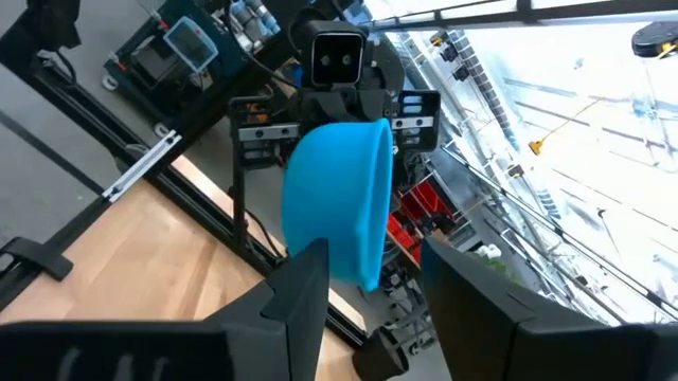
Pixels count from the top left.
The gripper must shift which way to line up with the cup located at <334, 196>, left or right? left
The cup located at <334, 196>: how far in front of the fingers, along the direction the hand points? 0.5 inches
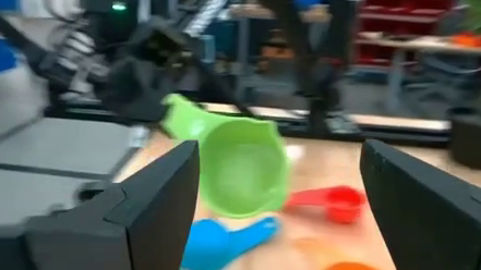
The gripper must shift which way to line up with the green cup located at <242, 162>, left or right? left
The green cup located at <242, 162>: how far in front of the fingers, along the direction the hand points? 6.3 inches
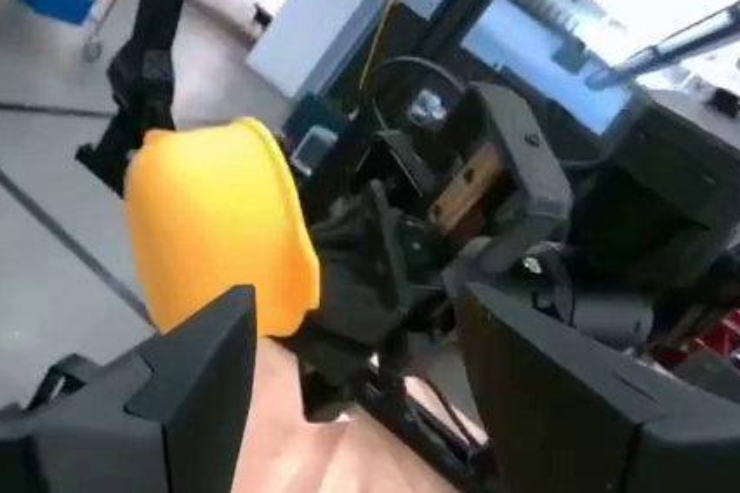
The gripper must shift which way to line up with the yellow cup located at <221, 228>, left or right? left
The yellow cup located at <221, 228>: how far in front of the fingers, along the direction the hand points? 2.2 inches
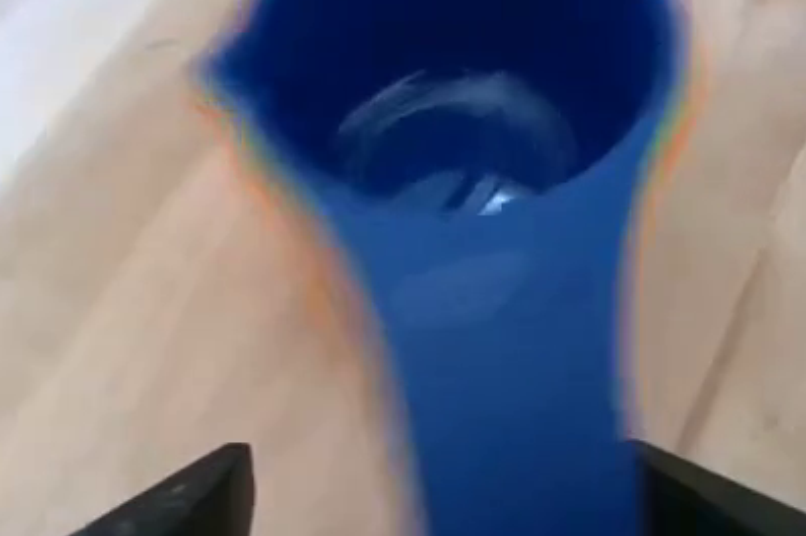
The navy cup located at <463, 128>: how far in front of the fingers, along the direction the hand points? 2.6 inches
